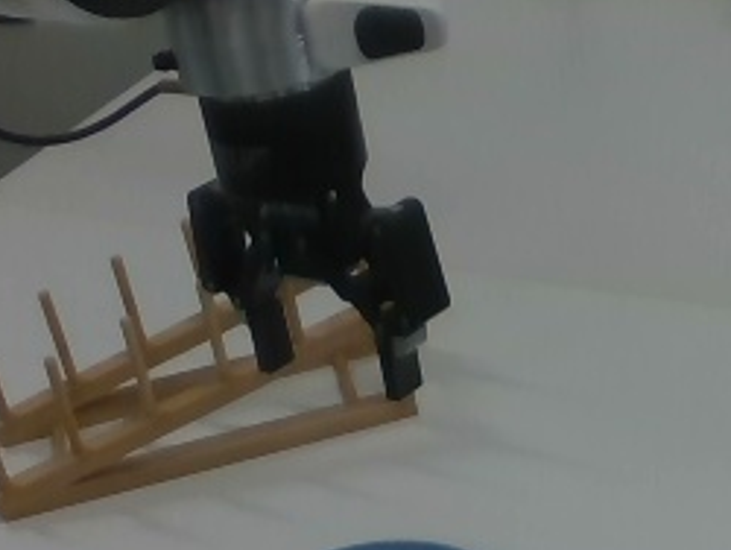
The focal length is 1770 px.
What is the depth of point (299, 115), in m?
0.829
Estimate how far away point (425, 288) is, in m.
0.868
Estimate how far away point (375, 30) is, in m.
0.821
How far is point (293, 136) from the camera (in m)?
0.832
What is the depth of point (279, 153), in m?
0.834
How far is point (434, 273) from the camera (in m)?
0.863
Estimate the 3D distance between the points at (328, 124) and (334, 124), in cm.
0.3
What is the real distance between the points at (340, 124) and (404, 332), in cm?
10.5
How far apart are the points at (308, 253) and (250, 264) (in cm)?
4.9
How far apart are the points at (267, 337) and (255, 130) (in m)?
0.147
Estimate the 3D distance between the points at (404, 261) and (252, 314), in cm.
12.2
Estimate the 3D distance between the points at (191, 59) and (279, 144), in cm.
5.5
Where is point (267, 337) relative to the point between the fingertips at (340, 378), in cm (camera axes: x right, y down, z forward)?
-4.0, -2.2, 1.4
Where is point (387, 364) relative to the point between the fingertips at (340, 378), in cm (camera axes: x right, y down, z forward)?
2.8, -0.7, -4.5
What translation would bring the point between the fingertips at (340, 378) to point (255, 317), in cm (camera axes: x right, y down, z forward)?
-4.5, -3.2, 0.5
